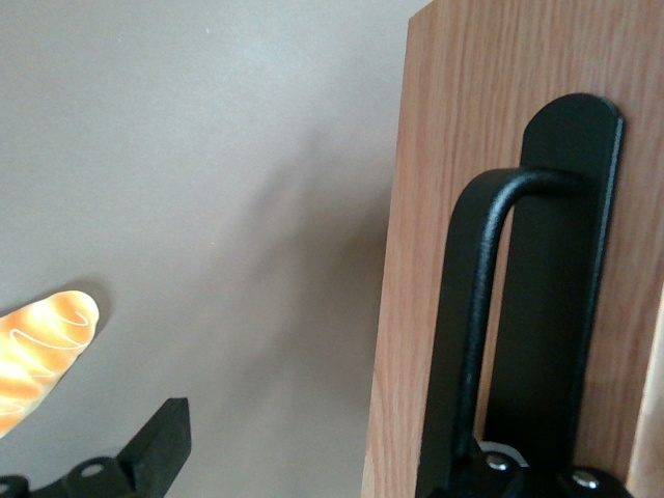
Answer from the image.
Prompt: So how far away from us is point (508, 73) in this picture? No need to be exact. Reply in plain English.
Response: 132 millimetres or so.

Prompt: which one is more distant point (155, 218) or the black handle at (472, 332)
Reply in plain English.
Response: point (155, 218)

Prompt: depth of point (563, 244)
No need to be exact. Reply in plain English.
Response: Point (563, 244) sits about 109 millimetres away.

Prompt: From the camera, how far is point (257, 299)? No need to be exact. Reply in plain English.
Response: 354 millimetres from the camera.

